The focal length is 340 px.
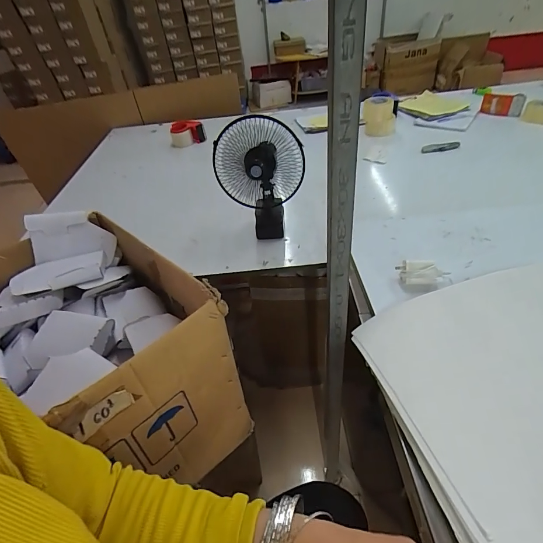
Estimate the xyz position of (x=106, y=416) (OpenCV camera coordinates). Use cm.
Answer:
(-17.9, 15.7, 37.0)

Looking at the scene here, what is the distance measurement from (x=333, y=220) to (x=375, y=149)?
34.98 inches

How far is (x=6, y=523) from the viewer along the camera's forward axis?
0.563ft

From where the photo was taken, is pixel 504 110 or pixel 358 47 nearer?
pixel 358 47

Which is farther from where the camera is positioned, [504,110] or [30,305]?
[504,110]

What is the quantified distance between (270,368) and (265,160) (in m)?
0.993

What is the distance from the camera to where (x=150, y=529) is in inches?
11.02

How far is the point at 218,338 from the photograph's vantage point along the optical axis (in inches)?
18.06

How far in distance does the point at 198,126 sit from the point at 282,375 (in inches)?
43.96

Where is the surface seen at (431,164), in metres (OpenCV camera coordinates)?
(0.521, -0.349, 1.110)

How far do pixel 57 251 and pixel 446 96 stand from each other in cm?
148.3

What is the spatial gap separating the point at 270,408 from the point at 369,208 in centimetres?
84.1

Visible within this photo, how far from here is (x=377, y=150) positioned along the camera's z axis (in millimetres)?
1185

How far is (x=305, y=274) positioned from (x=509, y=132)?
2.939ft

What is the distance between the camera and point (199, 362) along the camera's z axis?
44.7 centimetres

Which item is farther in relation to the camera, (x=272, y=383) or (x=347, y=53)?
(x=272, y=383)

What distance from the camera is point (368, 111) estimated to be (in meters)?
1.202

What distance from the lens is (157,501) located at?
0.971ft

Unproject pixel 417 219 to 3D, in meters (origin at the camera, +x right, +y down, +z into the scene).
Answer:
(0.354, -0.127, 0.827)

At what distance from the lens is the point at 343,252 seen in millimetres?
472

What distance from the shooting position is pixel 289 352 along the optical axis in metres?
1.369

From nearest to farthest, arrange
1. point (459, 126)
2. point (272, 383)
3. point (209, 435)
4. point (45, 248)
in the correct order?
point (209, 435), point (45, 248), point (459, 126), point (272, 383)

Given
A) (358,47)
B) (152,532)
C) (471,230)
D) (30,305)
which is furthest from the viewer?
(471,230)
